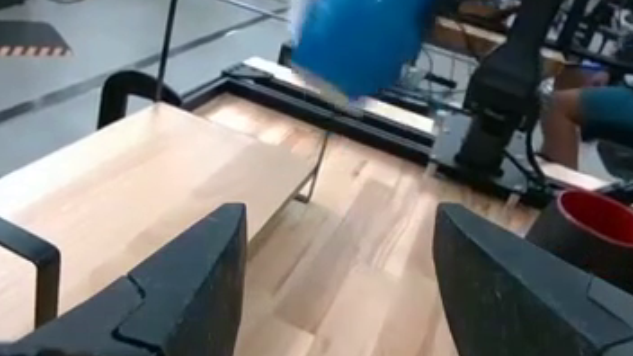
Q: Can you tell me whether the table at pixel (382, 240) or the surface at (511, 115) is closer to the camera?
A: Closer: the table at pixel (382, 240)
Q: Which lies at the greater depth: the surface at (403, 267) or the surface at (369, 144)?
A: The surface at (369, 144), it's more distant.
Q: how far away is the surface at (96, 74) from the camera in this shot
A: Approximately 114.0 inches.
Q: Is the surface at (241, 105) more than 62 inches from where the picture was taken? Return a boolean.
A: False
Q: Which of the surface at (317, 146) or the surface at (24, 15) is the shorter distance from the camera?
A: The surface at (317, 146) is in front.
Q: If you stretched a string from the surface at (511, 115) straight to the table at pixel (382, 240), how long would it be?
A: About 10.0 inches.
